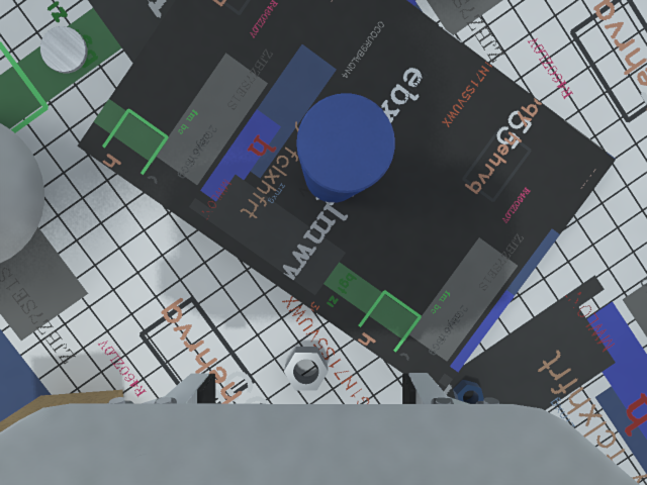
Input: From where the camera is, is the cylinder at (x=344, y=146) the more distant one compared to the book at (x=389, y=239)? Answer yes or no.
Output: No
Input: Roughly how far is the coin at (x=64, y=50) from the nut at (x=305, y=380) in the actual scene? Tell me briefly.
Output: I get 203 mm.
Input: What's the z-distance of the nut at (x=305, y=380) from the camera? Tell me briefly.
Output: Its depth is about 209 mm.
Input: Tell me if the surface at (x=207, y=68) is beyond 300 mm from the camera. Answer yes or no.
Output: No
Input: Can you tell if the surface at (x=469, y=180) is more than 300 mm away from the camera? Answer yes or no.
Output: No
